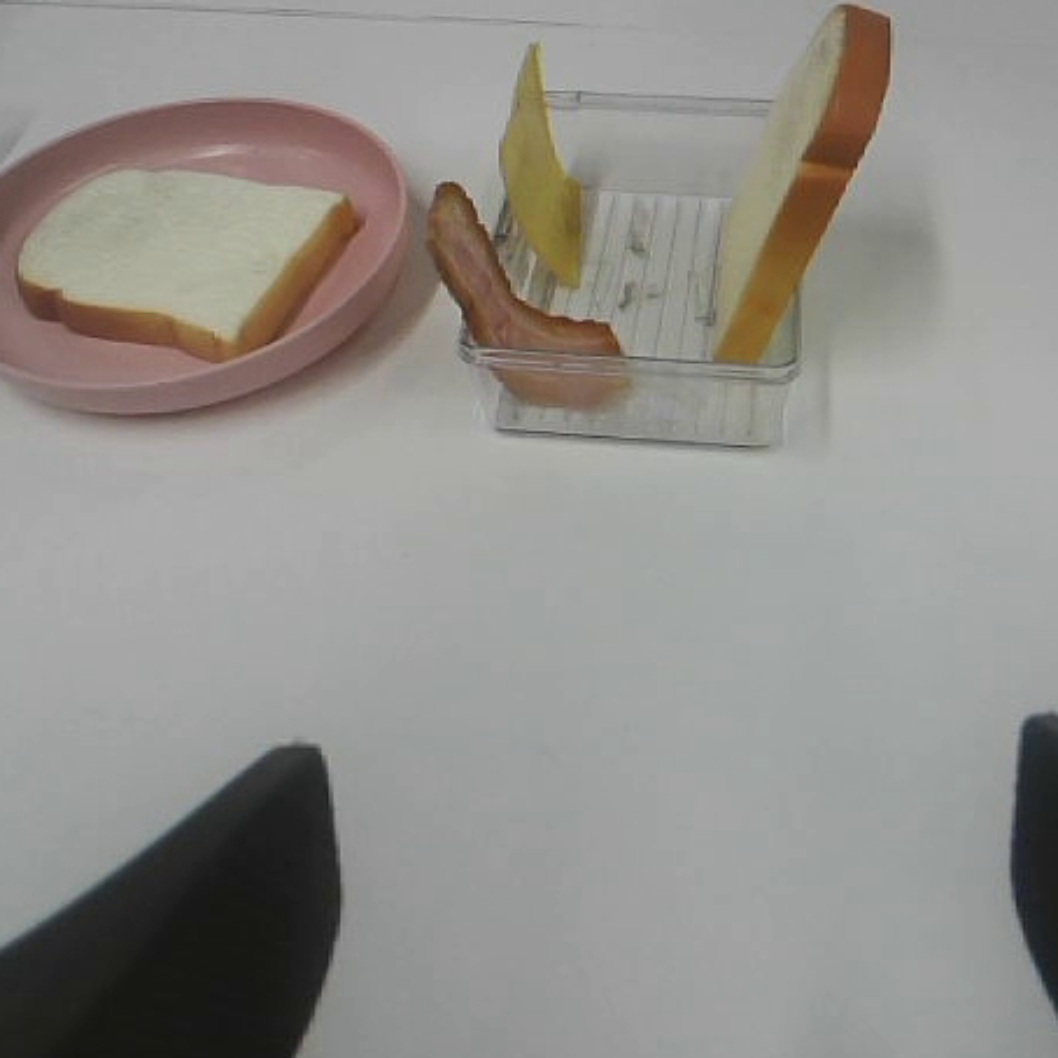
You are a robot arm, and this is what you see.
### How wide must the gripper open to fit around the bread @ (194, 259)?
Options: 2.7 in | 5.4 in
5.4 in

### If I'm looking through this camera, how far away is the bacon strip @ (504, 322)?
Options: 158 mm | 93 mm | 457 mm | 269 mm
457 mm

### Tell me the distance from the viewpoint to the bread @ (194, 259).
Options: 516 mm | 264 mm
516 mm

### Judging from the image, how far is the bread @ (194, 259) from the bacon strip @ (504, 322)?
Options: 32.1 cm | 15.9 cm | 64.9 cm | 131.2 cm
15.9 cm

